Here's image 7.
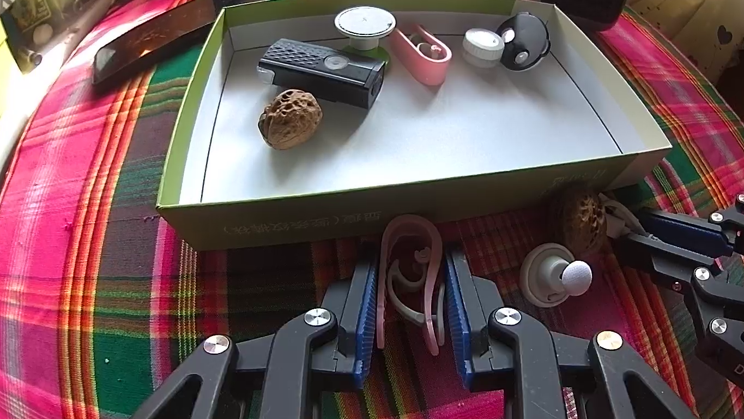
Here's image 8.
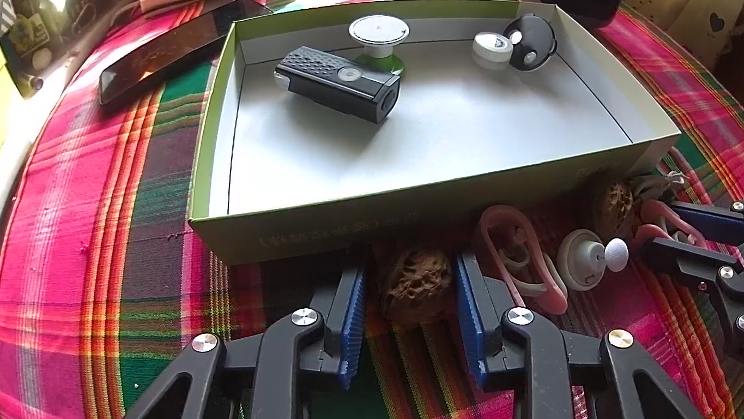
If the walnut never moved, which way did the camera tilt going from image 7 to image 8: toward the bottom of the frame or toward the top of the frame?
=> toward the top of the frame
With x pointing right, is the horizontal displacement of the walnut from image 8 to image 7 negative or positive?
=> negative
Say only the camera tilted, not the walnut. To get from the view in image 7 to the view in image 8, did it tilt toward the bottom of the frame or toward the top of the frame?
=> toward the top of the frame
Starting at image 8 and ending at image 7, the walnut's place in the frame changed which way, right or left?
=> left
